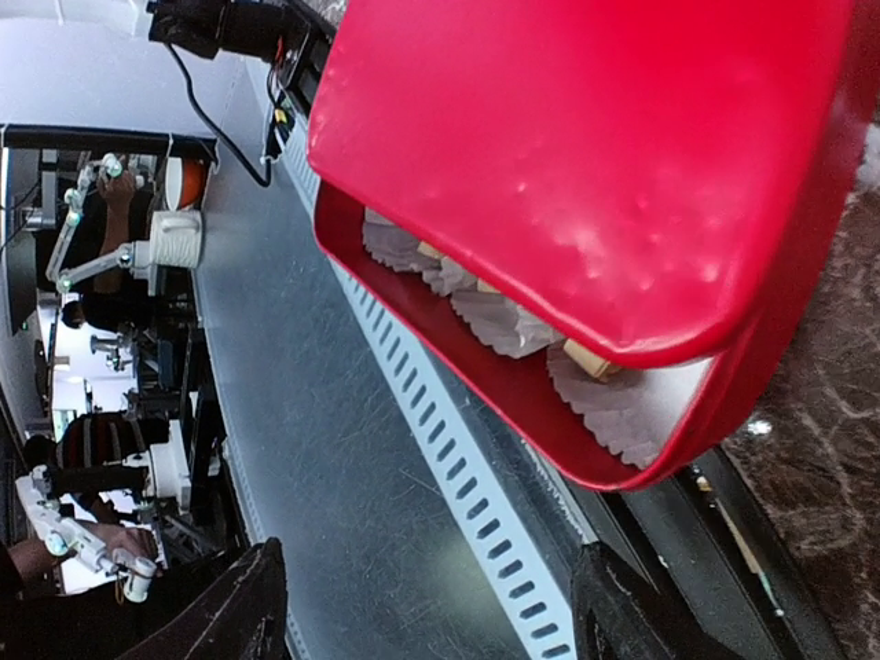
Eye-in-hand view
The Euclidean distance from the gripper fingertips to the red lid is 9.1 cm.
